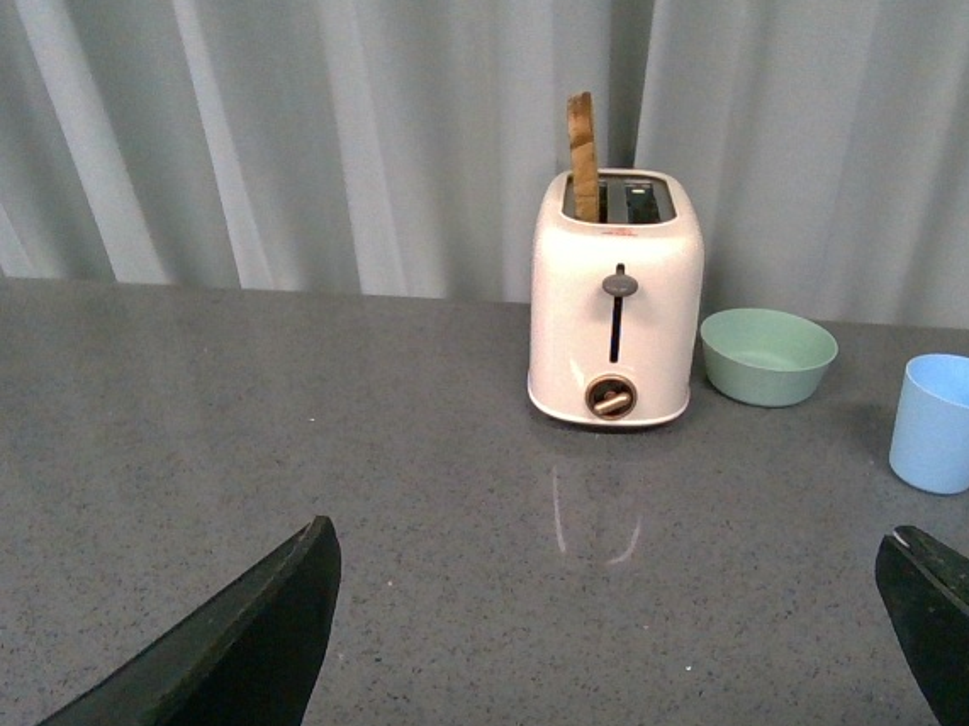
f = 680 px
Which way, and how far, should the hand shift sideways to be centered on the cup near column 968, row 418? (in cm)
right: 27.8

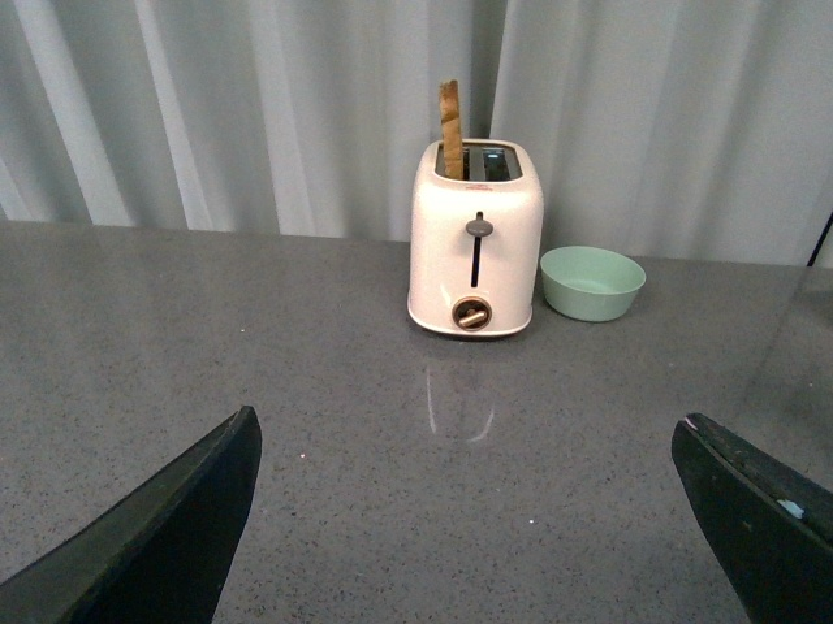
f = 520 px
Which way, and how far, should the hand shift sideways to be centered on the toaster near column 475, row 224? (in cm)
right: 4.5

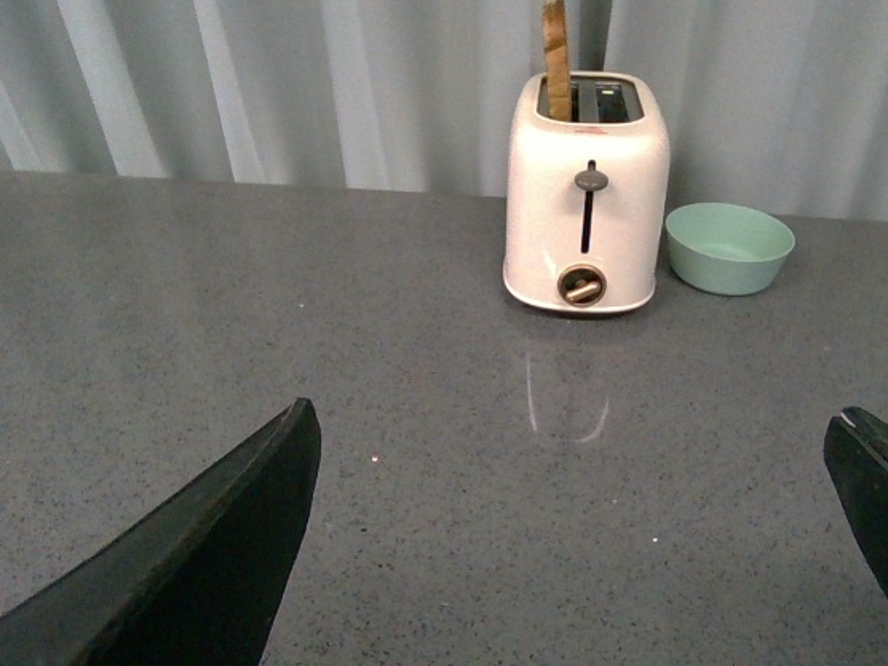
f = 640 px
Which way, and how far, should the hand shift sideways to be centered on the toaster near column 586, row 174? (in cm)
right: 4.7

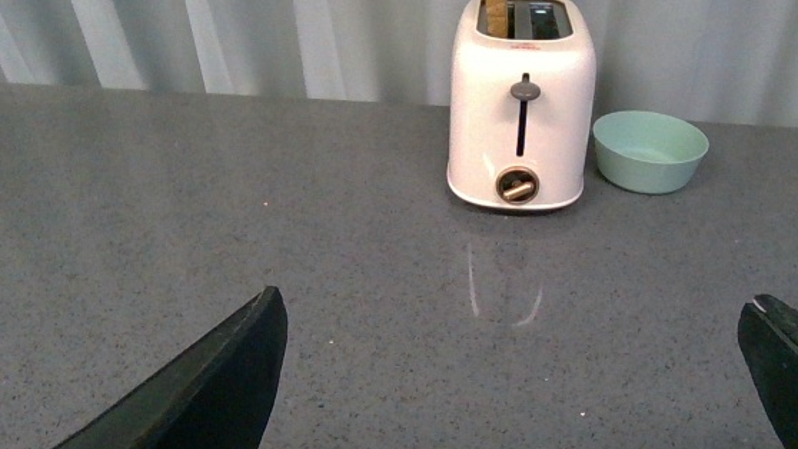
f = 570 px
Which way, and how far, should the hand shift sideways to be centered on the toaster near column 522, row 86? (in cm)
right: 4.4

